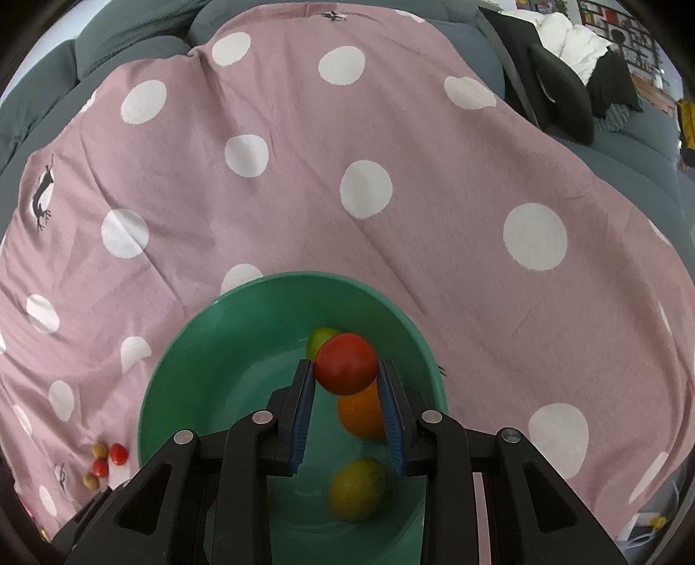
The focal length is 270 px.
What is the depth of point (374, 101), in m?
0.26
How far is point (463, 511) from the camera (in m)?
0.04
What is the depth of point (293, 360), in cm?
22.5
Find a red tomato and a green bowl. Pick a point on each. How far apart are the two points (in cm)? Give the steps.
Red tomato: pixel (346, 361), depth ~ 11.0 cm
Green bowl: pixel (242, 348), depth ~ 21.6 cm
Difference in the image plane ~ 9.1 cm
Depth difference = 21.6 - 11.0 = 10.6 cm
Distance = sqrt(difference in the image plane**2 + depth difference**2) = sqrt(9.1**2 + 10.6**2) = 14.0 cm
